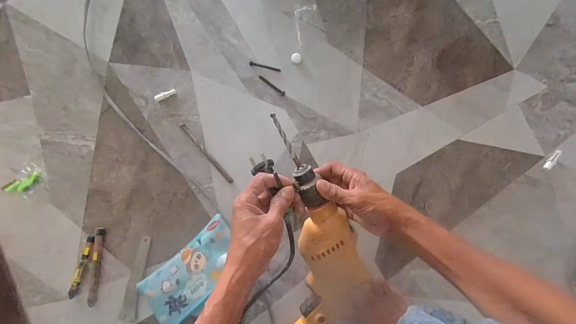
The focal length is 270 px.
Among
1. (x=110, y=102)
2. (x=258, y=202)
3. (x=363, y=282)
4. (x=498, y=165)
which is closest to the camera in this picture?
(x=258, y=202)

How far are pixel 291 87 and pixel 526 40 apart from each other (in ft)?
1.416

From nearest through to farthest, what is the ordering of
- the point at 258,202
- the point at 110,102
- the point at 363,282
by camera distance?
the point at 258,202 → the point at 363,282 → the point at 110,102

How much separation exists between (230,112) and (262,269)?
0.297 meters

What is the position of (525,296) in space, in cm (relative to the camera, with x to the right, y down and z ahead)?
(23.4, 13.3, 26.7)

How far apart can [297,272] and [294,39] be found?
1.402 ft

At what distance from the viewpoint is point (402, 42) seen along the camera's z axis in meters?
0.502

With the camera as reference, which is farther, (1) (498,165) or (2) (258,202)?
(1) (498,165)

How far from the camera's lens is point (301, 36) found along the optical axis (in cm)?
51.0

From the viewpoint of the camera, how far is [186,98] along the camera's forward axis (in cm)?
51.2

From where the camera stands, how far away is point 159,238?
497 mm

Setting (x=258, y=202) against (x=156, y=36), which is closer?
(x=258, y=202)

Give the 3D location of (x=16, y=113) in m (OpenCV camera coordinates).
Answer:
(-0.534, -0.094, 0.534)

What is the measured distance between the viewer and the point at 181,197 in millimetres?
499

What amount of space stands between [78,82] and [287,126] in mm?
416

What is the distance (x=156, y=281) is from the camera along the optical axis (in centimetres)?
45.4

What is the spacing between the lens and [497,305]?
283 millimetres

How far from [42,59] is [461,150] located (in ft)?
2.679

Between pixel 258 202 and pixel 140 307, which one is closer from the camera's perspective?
pixel 258 202

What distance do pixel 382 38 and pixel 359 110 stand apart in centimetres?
14.3

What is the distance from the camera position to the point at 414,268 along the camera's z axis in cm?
45.7

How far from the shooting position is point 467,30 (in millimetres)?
494

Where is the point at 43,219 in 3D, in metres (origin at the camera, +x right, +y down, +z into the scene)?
(-0.456, 0.108, 0.506)
